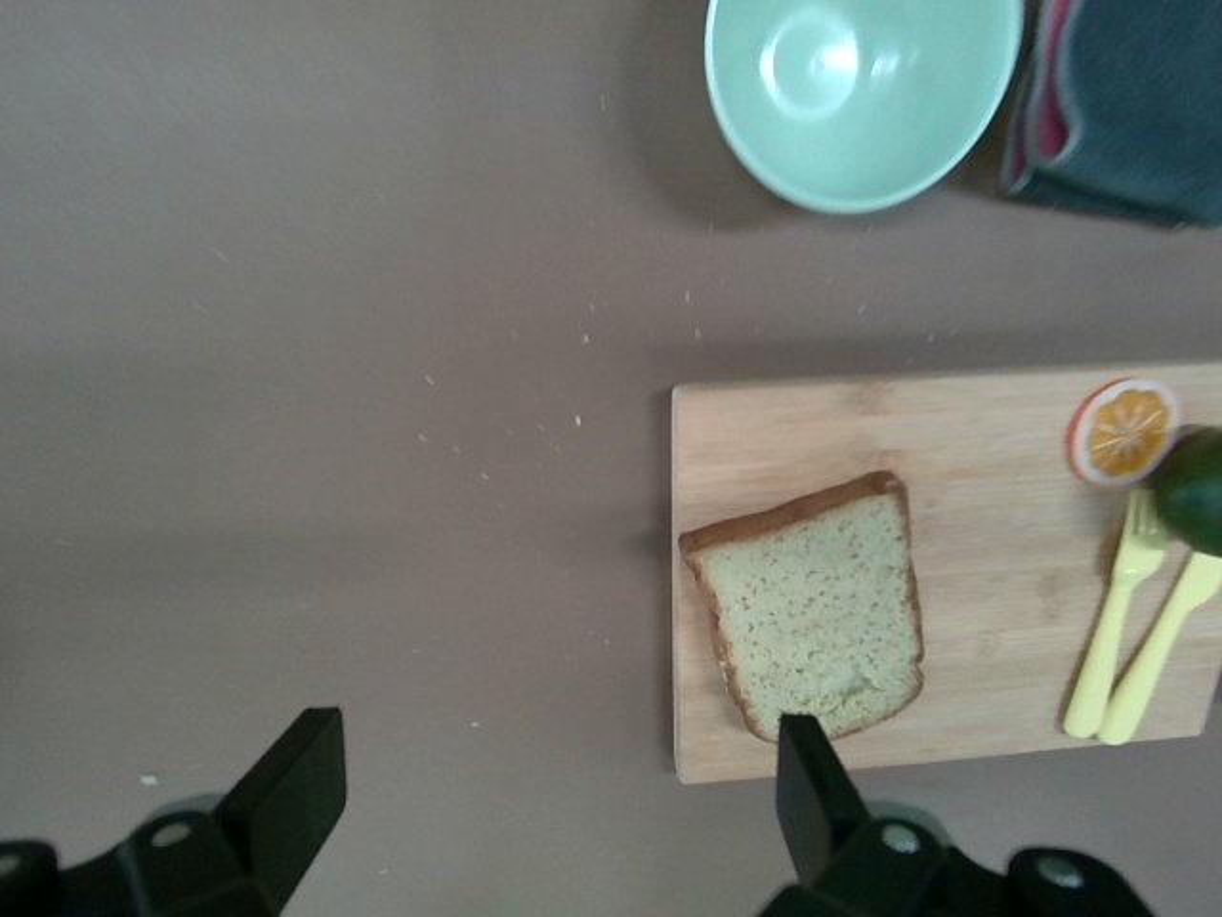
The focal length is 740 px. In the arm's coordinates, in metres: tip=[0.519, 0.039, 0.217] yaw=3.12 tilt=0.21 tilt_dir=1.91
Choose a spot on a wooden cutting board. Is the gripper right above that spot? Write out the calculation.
Wooden cutting board: at (955, 446)
Where the gripper would land: (557, 447)
Offset right in the image ≈ 0.201 m
Offset up in the image ≈ -0.001 m
Image right, in the arm's axes = (cos(yaw), sin(yaw)) = (cos(3.12), sin(3.12)) = (-1.000, 0.022)
Image up, in the arm's axes = (-sin(yaw), cos(yaw)) = (-0.022, -1.000)
Move = offset right × image right + offset up × image up = 0.201 × (-1.000, 0.022) + (-0.001) × (-0.022, -1.000) = (-0.201, 0.005) m
New position = tip + move = (0.519, 0.039) + (-0.201, 0.005) = (0.318, 0.044) m
Distance to move = √((-0.201)² + 0.005²) = 0.201 m
Lined up (within 0.02 m)? 0.201 ≥ 0.02, so no
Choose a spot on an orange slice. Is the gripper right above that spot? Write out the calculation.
Orange slice: at (1121, 426)
Where the gripper would land: (557, 447)
Offset right in the image ≈ 0.287 m
Offset up in the image ≈ 0.009 m
Image right, in the arm's axes = (cos(yaw), sin(yaw)) = (cos(3.12), sin(3.12)) = (-1.000, 0.022)
Image up, in the arm's axes = (-sin(yaw), cos(yaw)) = (-0.022, -1.000)
Move = offset right × image right + offset up × image up = 0.287 × (-1.000, 0.022) + 0.009 × (-0.022, -1.000) = (-0.287, -0.003) m
New position = tip + move = (0.519, 0.039) + (-0.287, -0.003) = (0.232, 0.036) m
Distance to move = √((-0.287)² + (-0.003)²) = 0.287 m
Lined up (within 0.02 m)? 0.287 ≥ 0.02, so no
